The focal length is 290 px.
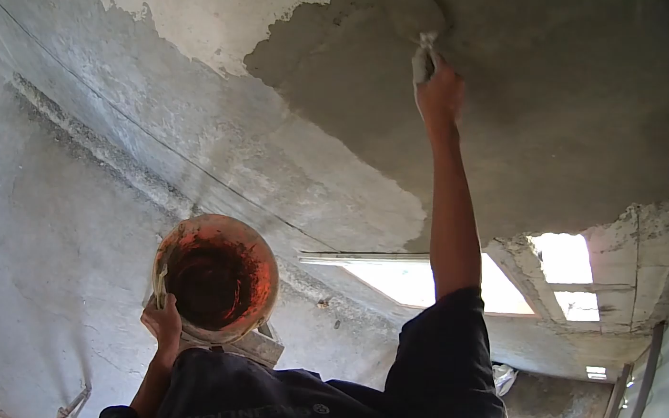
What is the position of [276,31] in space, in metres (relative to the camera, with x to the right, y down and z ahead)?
(-0.107, -0.371, 0.523)

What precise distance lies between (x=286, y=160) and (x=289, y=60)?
1.534 ft

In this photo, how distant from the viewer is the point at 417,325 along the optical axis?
1.294 ft

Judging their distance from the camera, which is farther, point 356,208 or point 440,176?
point 356,208

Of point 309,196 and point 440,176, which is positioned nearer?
point 440,176

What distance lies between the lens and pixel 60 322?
1.542m

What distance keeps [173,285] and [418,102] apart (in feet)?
2.359

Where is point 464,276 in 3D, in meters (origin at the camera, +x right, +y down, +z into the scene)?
(0.186, 0.093, 0.377)

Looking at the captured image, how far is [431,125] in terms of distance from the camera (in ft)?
1.262

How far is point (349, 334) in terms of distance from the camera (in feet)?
9.833

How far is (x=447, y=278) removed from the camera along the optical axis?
39.1 cm

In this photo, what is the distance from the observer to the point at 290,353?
2.650 metres

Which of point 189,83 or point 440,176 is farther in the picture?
point 189,83

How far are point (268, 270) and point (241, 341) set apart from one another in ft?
0.800

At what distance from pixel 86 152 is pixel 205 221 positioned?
7.717ft

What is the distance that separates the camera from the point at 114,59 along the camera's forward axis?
788mm

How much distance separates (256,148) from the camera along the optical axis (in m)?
1.028

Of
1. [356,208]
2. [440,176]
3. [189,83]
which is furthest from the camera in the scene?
[356,208]

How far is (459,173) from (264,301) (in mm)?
503

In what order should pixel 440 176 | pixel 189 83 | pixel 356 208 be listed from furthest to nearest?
pixel 356 208 → pixel 189 83 → pixel 440 176

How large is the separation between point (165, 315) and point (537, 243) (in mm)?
1065

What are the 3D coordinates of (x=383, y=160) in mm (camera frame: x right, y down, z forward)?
(136, -132, 789)

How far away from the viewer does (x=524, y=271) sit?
0.951 metres
